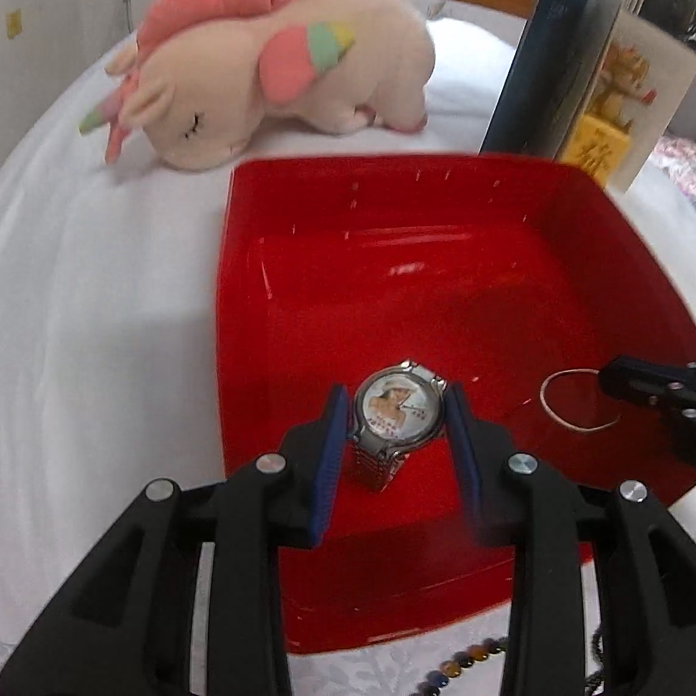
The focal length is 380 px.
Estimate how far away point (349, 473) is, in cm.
16.9
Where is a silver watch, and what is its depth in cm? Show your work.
Pixel: (400, 403)
Opposite edges: (355, 452), (436, 374)
Size in the image = √((436 − 355)² + (452 − 374)²) = 112 px
Actual size ≈ 3.7 cm
Depth = focal length × actual size ÷ size in the image = 380 × 3.7 ÷ 112 = 12.6 cm
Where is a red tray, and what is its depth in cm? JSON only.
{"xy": [501, 273], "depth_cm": 26.4}
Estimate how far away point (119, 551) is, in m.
0.04
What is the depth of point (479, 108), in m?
0.43
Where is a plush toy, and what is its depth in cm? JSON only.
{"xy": [335, 50], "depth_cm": 22.2}
